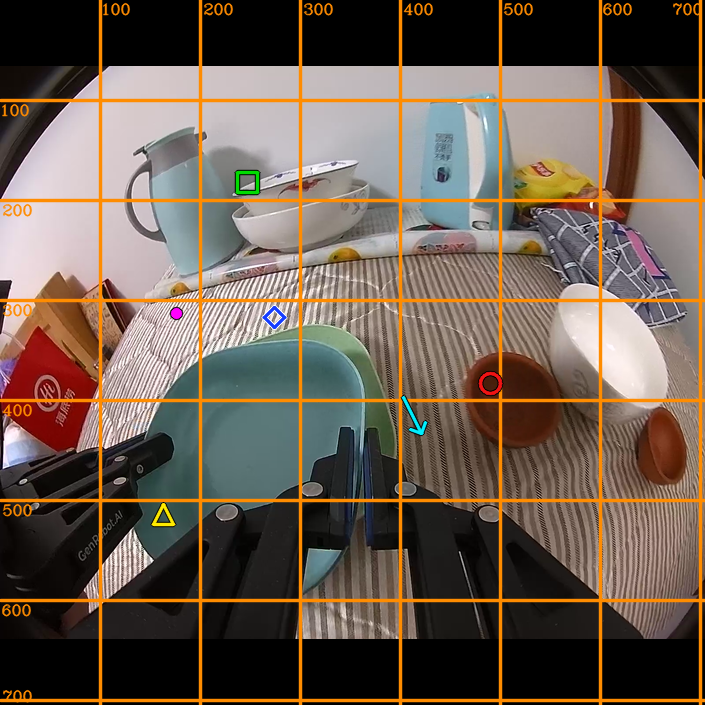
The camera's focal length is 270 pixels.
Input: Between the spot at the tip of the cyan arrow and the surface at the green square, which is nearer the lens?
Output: spot at the tip of the cyan arrow
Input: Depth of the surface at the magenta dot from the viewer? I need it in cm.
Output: 31.1
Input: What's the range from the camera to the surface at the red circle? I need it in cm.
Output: 17.4
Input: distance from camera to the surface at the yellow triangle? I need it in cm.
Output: 11.1
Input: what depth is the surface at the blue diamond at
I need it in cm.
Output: 27.0
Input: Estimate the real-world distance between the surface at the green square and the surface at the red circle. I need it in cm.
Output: 49.1
